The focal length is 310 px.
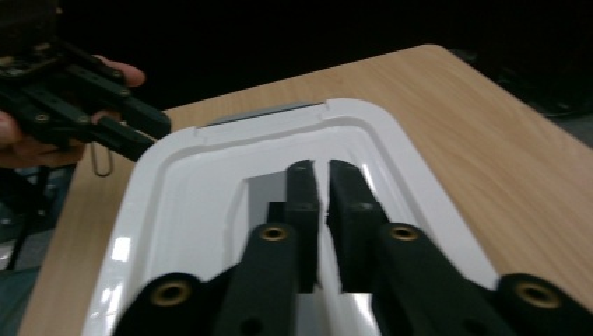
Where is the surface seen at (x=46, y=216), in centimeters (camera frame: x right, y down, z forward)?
(-96.2, 18.8, 116.6)

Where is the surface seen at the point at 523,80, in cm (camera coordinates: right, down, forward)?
(88.6, -33.9, 117.2)

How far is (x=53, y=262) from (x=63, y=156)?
13.4 cm

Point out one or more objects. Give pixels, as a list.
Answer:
- lid [210, 182]

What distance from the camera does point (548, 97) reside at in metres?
1.151

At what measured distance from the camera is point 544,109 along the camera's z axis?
1179 mm

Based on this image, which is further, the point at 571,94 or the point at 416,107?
the point at 571,94

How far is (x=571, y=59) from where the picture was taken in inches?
40.73

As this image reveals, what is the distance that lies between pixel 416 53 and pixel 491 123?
20.4 centimetres

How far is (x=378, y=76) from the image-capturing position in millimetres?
483

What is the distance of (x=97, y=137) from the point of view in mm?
213

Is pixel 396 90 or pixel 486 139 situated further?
pixel 396 90

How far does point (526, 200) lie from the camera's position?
0.296 m

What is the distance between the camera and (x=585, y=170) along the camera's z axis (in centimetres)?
31.2

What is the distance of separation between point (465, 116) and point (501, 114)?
45 mm

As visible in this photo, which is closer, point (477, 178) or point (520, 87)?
point (477, 178)

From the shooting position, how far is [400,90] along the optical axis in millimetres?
449
